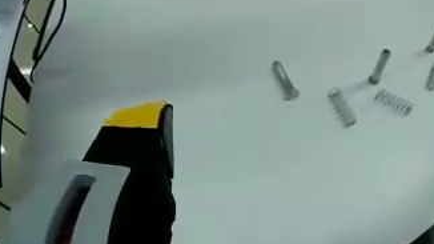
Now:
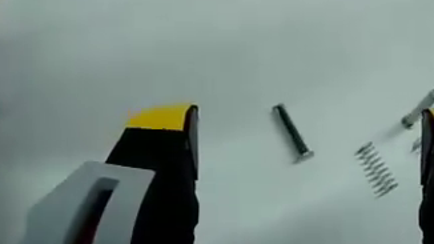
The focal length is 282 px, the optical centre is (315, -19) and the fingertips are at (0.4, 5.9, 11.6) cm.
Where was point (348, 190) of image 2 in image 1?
[323, 123]
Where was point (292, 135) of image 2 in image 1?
[283, 85]
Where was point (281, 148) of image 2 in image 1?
[276, 92]
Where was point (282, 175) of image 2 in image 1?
[276, 112]
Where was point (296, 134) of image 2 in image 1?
[286, 83]
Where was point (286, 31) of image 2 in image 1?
[286, 20]
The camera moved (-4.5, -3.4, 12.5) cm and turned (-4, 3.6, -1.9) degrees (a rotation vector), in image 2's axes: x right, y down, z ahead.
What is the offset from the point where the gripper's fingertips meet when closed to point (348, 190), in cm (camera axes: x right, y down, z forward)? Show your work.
Same point in image 1: (323, 123)
Lens distortion: too large to triangulate
Depth ≈ 19.4 cm
Right of the camera ≈ 2.8 cm
Down from the camera ≈ 17.9 cm
Offset = (right, down, depth) − fingertips = (2.8, 17.9, 19.4) − (0.4, 5.9, 11.6) = (2.4, 12.0, 7.8) cm
Would closing now pinch that exact spot? no
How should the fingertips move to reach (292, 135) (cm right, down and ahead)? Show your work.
Same point in image 1: (283, 85)
Lens distortion: too large to triangulate
Depth ≈ 22.3 cm
Right of the camera ≈ -2.1 cm
Down from the camera ≈ 13.5 cm
Offset = (right, down, depth) − fingertips = (-2.1, 13.5, 22.3) − (0.4, 5.9, 11.6) = (-2.5, 7.6, 10.7) cm
Would closing now pinch that exact spot? no
